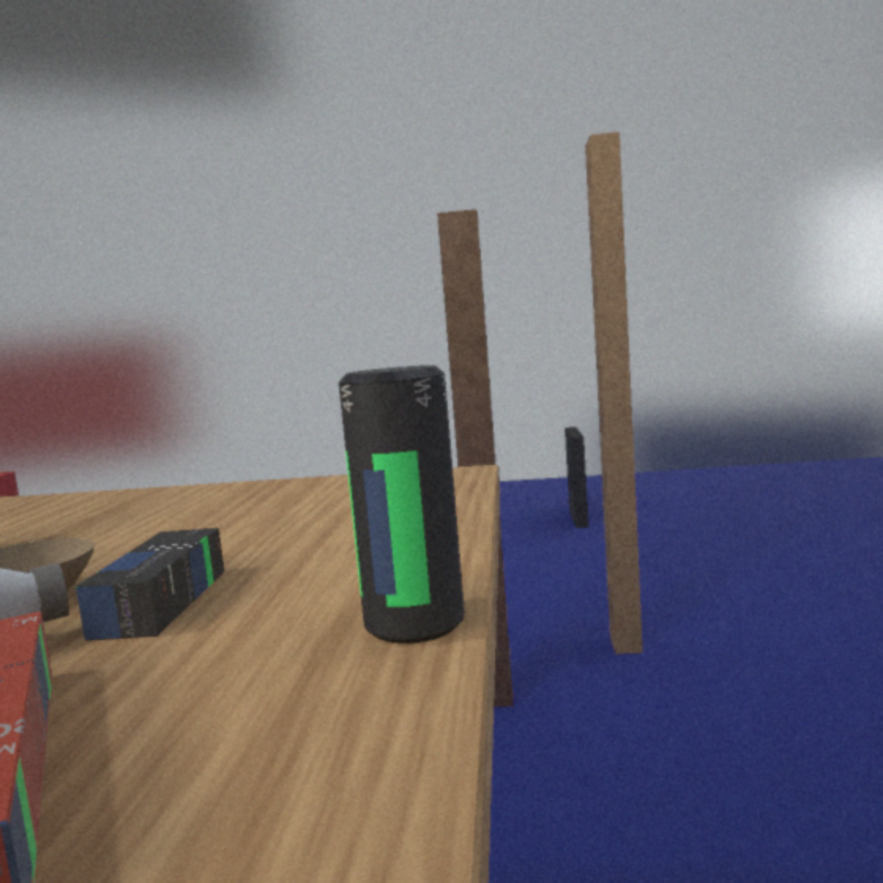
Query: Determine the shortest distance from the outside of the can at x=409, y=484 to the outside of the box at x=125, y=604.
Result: approx. 11.4 cm
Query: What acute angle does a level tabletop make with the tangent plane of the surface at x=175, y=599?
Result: approx. 90 degrees
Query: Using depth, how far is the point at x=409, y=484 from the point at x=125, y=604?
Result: approx. 17.6 cm
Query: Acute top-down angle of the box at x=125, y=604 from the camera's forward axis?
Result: approx. 4 degrees
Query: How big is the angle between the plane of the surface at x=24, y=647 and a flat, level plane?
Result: approx. 0 degrees
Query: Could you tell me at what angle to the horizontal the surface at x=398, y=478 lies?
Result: approx. 90 degrees
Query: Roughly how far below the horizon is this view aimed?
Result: approx. 9 degrees
